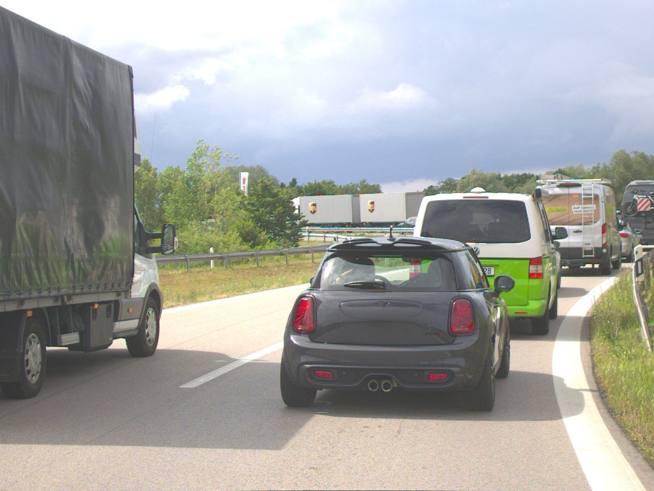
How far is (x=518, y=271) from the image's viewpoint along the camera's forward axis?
18.2 metres

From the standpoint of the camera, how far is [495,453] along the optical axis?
942 cm

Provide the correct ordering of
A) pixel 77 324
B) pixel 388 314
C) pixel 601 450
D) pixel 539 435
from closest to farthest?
pixel 601 450, pixel 539 435, pixel 388 314, pixel 77 324

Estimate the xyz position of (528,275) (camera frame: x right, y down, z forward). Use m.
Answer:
(2.63, 0.39, 18.23)

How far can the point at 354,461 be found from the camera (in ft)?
30.0

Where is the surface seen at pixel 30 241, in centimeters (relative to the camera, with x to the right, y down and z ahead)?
(-241, -4, 1140)

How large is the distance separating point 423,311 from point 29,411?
3.35m

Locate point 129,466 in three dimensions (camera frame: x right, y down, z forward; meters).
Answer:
(-1.25, 1.38, 8.85)

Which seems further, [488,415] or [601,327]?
[601,327]

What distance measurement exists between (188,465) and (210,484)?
67 cm

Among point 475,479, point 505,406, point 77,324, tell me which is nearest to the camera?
point 475,479

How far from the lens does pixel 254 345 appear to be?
17.8 m

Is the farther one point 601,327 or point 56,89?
point 601,327

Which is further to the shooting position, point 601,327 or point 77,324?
point 601,327

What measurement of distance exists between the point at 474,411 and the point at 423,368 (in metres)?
0.64

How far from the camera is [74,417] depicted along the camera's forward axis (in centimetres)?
1127

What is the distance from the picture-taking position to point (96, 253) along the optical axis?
1293cm

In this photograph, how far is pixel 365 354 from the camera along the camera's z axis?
10970 mm

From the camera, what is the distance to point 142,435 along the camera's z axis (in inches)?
401

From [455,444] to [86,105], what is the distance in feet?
16.9

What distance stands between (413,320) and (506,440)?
1.42 meters

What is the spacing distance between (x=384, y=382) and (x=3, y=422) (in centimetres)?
303

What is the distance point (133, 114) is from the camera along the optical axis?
15.2 metres
